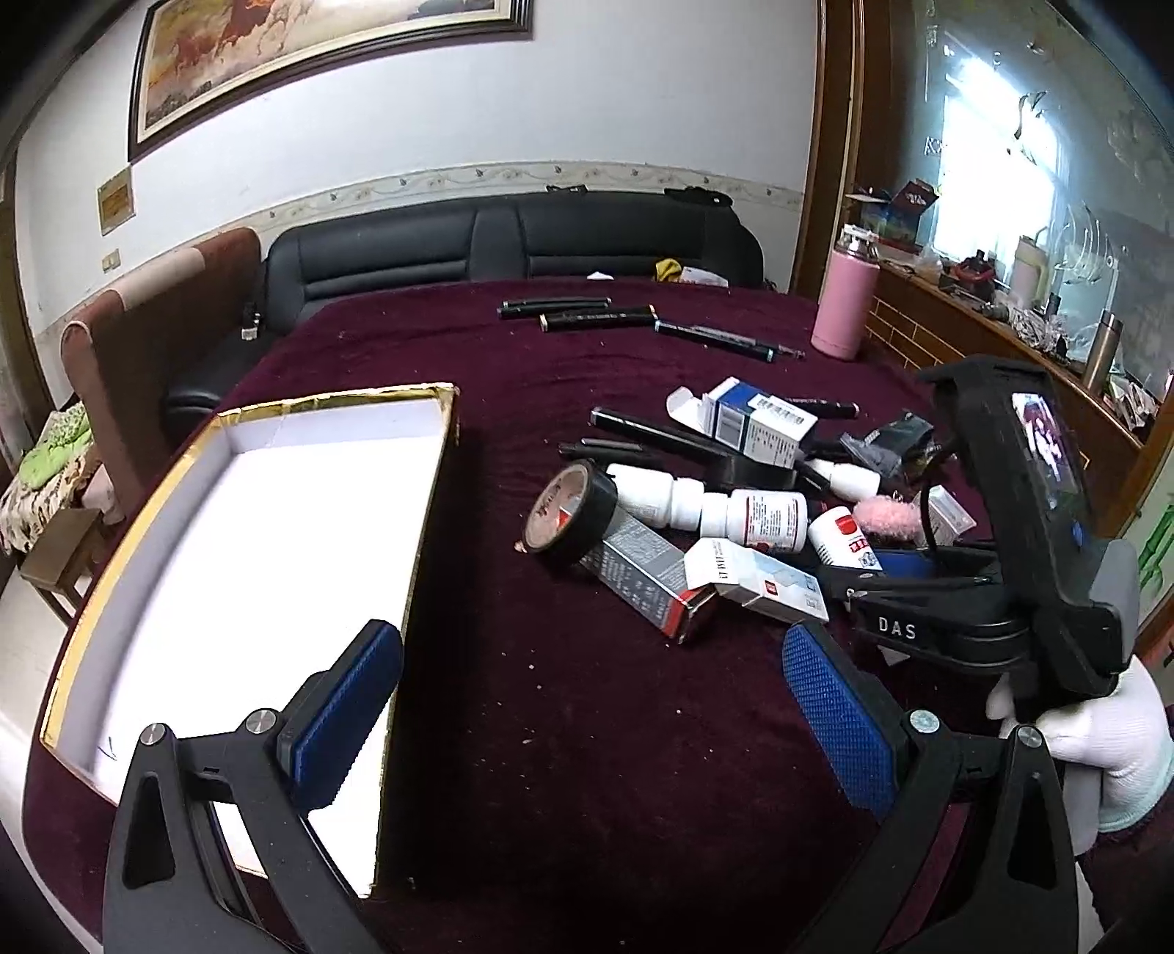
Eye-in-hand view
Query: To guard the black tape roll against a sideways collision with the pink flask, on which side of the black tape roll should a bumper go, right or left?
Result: Right
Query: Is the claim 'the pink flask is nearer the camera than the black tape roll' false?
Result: Yes
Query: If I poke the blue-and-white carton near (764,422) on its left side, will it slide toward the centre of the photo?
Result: No
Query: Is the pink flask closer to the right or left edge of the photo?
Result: Right
